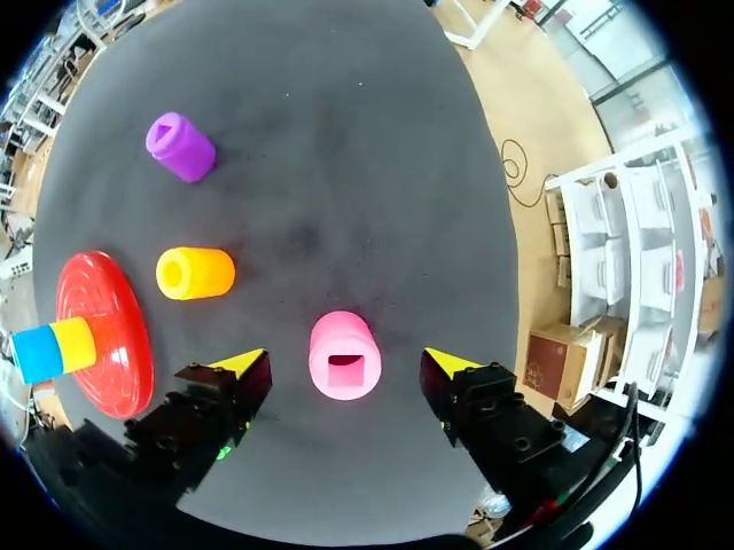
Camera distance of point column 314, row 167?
6.2 inches

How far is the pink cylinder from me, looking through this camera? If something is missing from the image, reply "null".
4.0 inches

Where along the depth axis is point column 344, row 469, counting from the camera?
6.3 inches

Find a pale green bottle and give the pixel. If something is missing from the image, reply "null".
null

